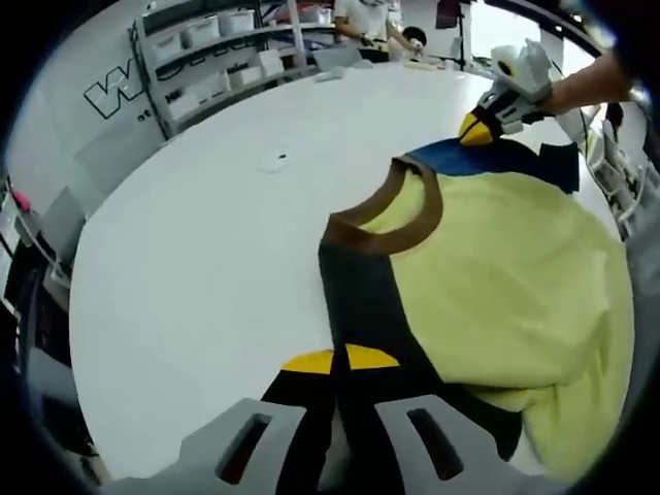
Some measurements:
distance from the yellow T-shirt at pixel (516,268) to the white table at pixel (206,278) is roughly 264 mm
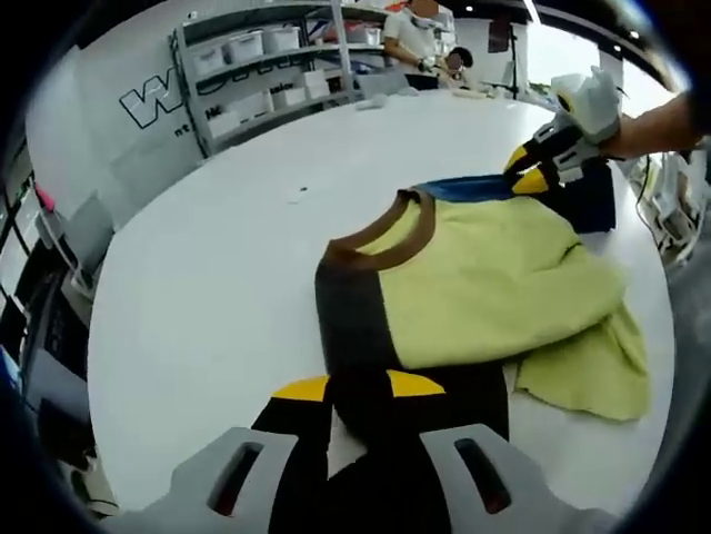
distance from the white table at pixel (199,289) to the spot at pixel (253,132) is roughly 2360 mm
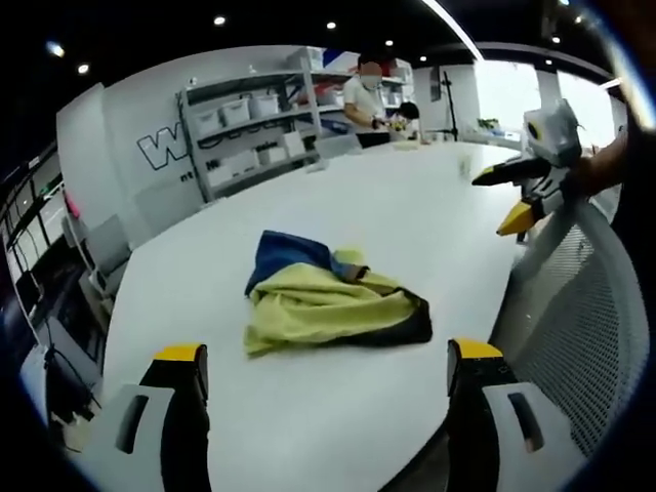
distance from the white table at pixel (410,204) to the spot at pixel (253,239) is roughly 420 mm
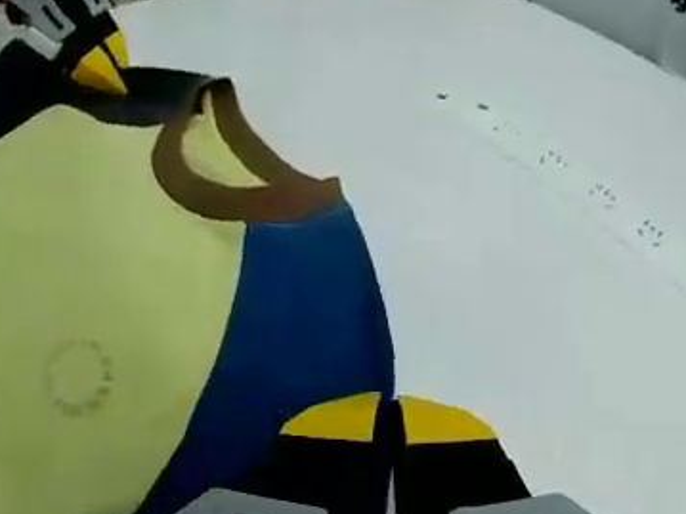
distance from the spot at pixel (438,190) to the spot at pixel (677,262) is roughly 170 mm
